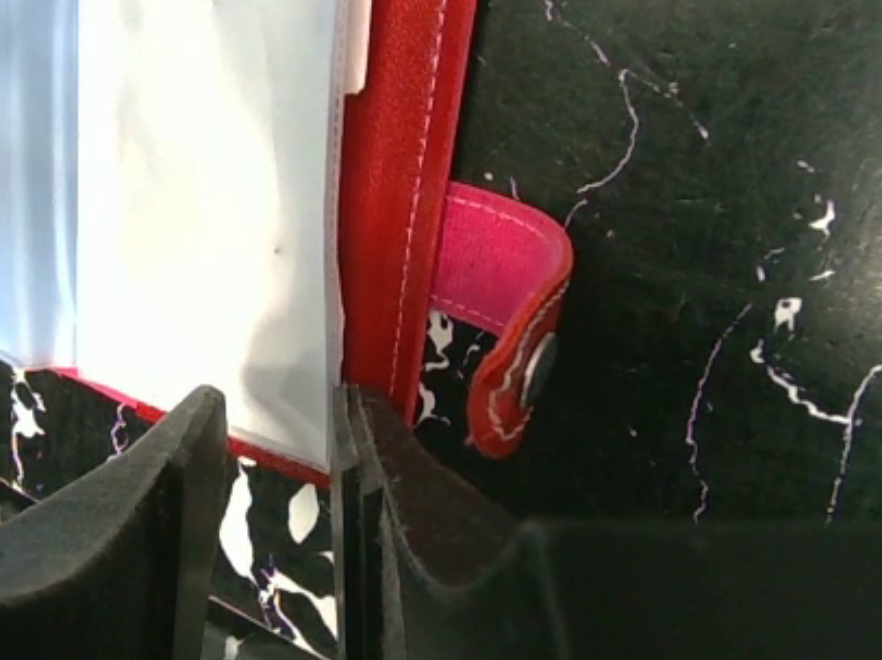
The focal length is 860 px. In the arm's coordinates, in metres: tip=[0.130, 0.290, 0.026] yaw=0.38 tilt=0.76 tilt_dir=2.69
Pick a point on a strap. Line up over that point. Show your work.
Strap: pixel (502, 252)
Going straight down, the gripper lands at: (296, 388)
Gap right in the image ≈ 0.036 m
Gap up in the image ≈ 0.030 m
Image right, in the arm's axes = (cos(yaw), sin(yaw)) = (cos(0.38), sin(0.38)) = (0.929, 0.371)
Image up, in the arm's axes = (-sin(yaw), cos(yaw)) = (-0.371, 0.929)
Move = gap right · image right + gap up · image up = 0.036 · (0.929, 0.371) + 0.030 · (-0.371, 0.929) = (0.022, 0.041) m
Target = tip + move = (0.130, 0.290) + (0.022, 0.041) = (0.152, 0.331) m
Distance to move = √(0.022² + 0.041²) = 0.047 m
Already lined up (within 0.02 m)? 0.047 ≥ 0.02, so no
